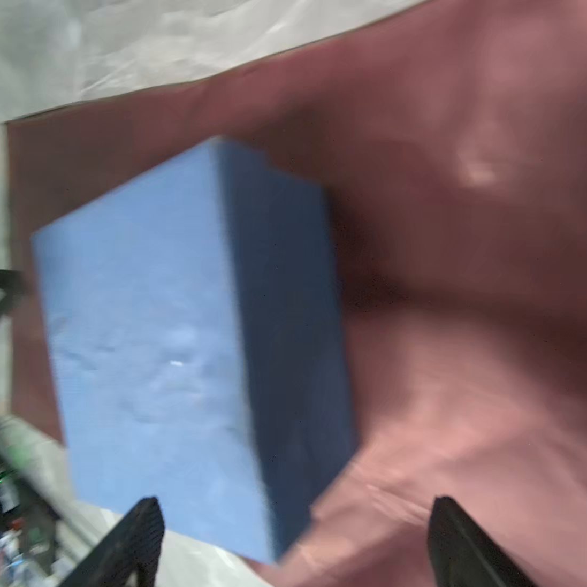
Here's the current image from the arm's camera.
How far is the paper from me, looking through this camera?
13.0cm
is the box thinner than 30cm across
Yep
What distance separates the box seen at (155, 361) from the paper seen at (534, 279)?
14.3cm
